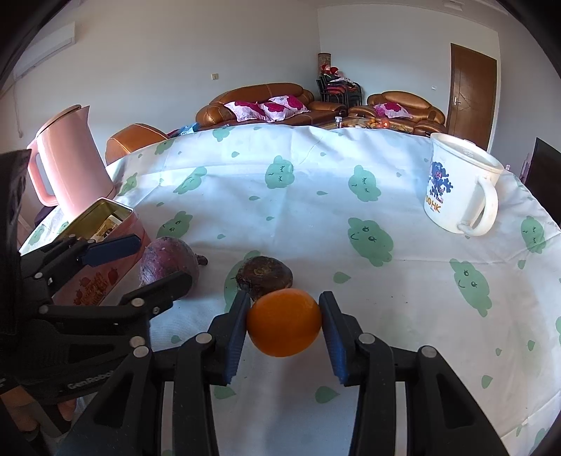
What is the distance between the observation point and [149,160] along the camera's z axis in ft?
1.162

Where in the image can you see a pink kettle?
[68,160]

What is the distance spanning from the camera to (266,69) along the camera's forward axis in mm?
2567

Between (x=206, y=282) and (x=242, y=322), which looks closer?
(x=242, y=322)

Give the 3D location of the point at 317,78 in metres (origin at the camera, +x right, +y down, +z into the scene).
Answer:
(0.680, -3.253, 3.363)

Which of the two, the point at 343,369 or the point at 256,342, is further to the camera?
the point at 256,342

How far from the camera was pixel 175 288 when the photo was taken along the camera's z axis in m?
0.123

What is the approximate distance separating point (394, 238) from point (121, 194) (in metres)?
0.473

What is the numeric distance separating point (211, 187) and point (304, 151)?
148 mm

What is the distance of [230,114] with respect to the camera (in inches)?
82.72

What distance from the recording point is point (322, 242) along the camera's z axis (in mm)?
199

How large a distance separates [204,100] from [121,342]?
297.6 cm

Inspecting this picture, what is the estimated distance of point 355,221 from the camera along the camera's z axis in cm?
21.9

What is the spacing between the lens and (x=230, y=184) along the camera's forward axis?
29.6cm

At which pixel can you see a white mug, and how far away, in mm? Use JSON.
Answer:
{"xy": [459, 189], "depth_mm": 163}

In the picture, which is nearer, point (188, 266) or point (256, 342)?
point (256, 342)

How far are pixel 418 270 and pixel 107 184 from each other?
0.532 metres

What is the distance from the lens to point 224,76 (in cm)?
219.8

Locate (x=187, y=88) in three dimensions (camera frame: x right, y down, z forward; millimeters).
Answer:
(-1166, -1867, 1952)
